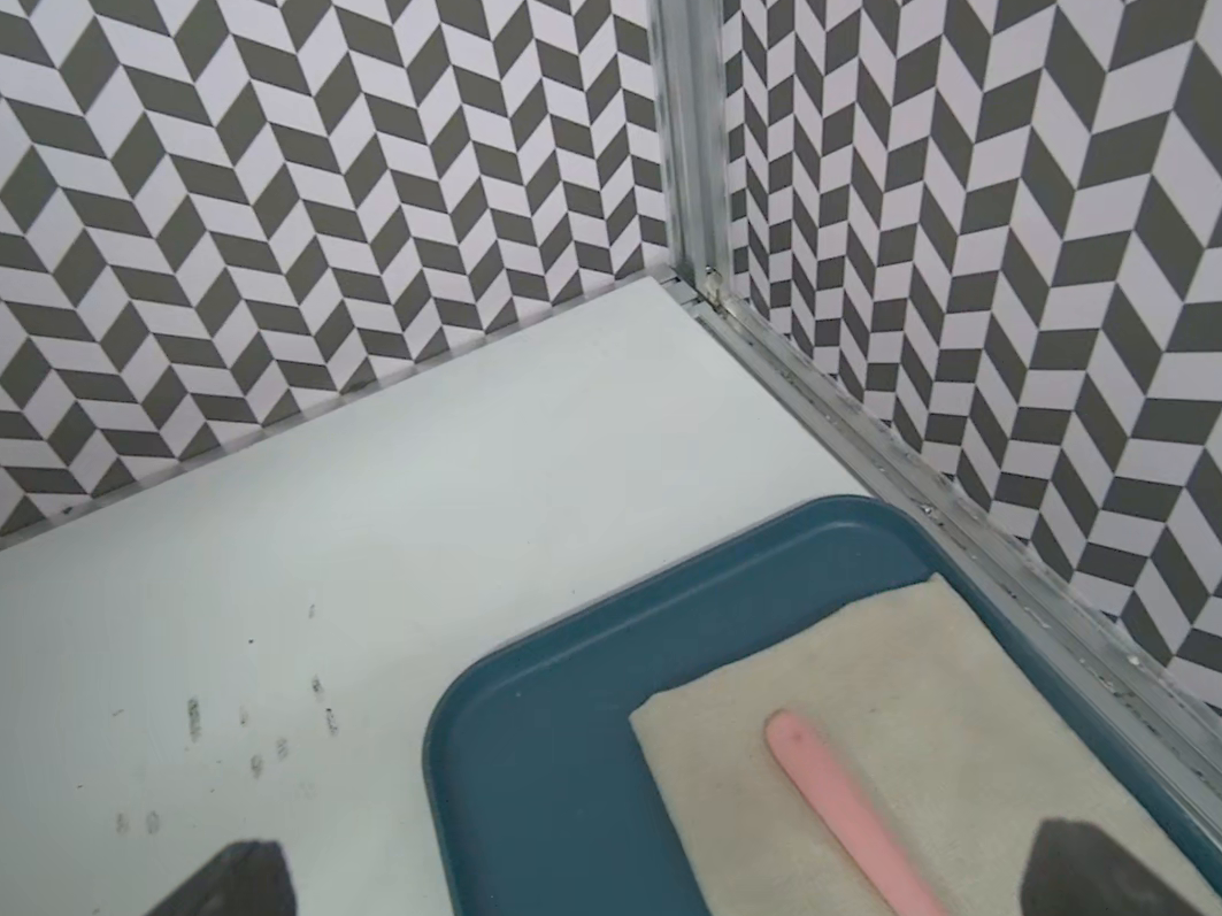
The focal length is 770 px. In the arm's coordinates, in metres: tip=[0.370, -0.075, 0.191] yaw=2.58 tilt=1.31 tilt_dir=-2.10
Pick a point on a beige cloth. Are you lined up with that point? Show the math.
Beige cloth: pixel (940, 711)
Where the gripper would land if lowered vertically: below the image
Gap right in the image ≈ 0.100 m
Gap up in the image ≈ 0.116 m
Image right, in the arm's axes = (cos(yaw), sin(yaw)) = (cos(2.58), sin(2.58)) = (-0.846, 0.533)
Image up, in the arm's axes = (-sin(yaw), cos(yaw)) = (-0.533, -0.846)
Move = gap right * image right + gap up * image up = 0.100 * (-0.846, 0.533) + 0.116 * (-0.533, -0.846) = (-0.146, -0.045) m
New position = tip + move = (0.370, -0.075) + (-0.146, -0.045) = (0.224, -0.120) m
Distance to move = sqrt((-0.146)^2 + (-0.045)^2) = 0.153 m
Lined up (within 0.02 m)? 0.153 >= 0.02, so no
